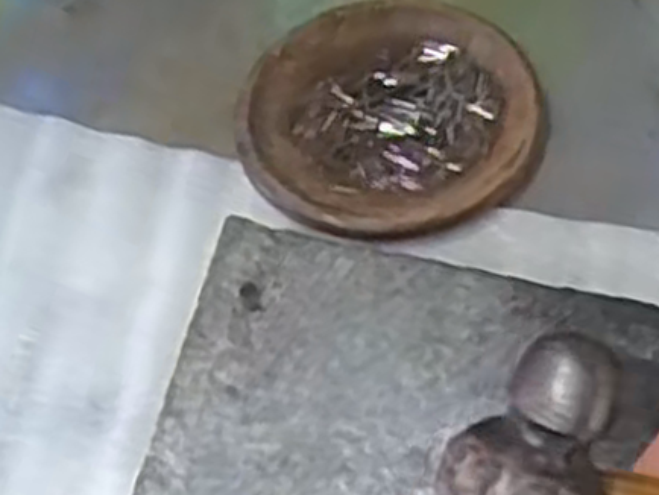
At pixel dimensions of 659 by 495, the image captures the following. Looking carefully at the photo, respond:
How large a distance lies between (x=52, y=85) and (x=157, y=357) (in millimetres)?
141

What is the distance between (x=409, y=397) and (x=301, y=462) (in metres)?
0.036

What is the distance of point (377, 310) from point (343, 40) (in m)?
0.165

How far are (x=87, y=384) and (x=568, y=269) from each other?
174 mm

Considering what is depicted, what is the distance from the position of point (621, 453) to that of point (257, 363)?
107 mm

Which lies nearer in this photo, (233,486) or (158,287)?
(233,486)

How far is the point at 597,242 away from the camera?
429mm

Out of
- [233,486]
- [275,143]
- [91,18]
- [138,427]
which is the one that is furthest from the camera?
[91,18]

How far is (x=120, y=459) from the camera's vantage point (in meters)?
0.392

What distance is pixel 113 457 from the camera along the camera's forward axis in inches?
15.48

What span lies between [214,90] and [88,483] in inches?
6.82

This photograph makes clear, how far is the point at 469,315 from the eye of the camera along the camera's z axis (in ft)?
1.154

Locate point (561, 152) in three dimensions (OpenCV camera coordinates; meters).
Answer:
(0.090, -0.037, 0.450)

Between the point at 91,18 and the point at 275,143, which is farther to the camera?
the point at 91,18

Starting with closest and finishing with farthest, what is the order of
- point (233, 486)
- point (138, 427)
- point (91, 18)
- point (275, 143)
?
1. point (233, 486)
2. point (138, 427)
3. point (275, 143)
4. point (91, 18)

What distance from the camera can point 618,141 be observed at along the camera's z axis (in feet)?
1.498

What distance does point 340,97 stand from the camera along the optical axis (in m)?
0.468

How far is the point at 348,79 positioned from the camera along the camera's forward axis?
473 millimetres

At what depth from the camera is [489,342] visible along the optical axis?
0.347m

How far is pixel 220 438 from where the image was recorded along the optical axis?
13.16 inches

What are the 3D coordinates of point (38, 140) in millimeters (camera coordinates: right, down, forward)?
(-114, -42, 471)

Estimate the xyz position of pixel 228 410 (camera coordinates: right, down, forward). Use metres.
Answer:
(-0.028, 0.046, 0.338)
